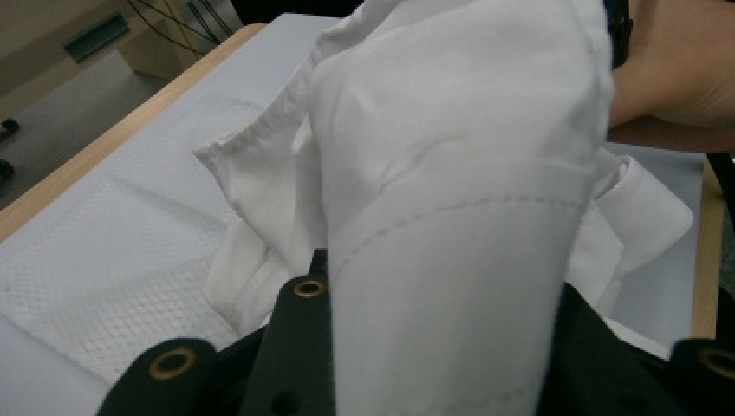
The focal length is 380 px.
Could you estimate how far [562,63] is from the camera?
0.064m

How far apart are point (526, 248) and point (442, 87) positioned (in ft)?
0.106

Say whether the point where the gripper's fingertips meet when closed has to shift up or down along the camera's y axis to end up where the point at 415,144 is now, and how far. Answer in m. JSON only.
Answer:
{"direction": "up", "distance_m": 0.018}

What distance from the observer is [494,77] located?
6.6cm

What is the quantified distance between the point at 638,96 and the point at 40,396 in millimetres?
365

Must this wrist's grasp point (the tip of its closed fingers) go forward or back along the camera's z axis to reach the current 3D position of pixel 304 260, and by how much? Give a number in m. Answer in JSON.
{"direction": "forward", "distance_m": 0.038}

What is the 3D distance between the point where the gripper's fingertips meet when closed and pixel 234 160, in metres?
0.098

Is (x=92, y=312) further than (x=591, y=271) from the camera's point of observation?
Yes

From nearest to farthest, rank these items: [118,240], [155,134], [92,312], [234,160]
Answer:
[234,160], [92,312], [118,240], [155,134]

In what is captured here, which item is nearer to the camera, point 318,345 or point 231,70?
point 318,345

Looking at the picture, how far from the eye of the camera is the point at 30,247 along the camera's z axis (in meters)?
0.323

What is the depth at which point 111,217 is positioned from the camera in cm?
32.6

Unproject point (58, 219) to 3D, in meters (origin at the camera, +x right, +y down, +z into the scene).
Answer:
(-0.281, 0.010, 0.338)

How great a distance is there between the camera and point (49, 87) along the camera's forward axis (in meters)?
1.153

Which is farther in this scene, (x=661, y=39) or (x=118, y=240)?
(x=118, y=240)

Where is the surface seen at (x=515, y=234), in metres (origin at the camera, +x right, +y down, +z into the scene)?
(0.022, 0.004, 0.055)

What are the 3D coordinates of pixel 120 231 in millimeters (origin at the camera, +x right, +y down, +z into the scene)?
(-209, 19, 315)

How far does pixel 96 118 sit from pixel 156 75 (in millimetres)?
320

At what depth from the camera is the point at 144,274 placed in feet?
0.928

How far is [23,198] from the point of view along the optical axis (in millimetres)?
386

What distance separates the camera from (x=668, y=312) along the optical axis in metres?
0.204

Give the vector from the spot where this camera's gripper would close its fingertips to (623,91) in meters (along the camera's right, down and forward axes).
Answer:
(0.088, -0.052, 0.029)

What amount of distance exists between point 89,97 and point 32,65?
2.208ft

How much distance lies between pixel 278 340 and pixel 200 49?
5.651ft

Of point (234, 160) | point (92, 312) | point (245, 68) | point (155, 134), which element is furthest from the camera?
point (245, 68)

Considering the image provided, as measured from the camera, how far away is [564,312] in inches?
3.10

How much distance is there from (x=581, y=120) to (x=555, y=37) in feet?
0.054
